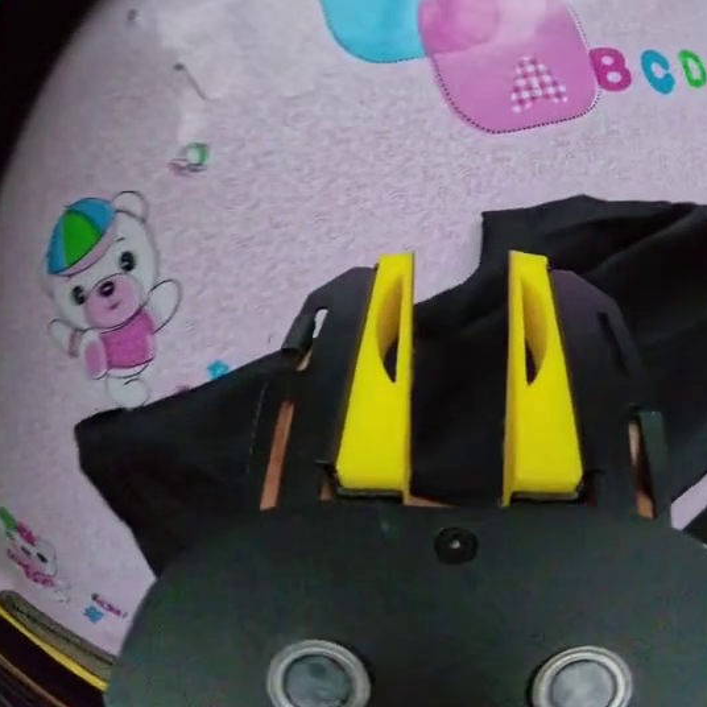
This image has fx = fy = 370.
1. point column 178, row 44 further than 8.1 cm from cam
True or false?
True.
2. point column 152, row 125 further than 8.1 cm from cam
True or false?
True.
3. point column 239, row 42 further than 30 cm from cam
True or false?
False.
4. point column 520, row 177 further than 30 cm from cam
True or false?
False.
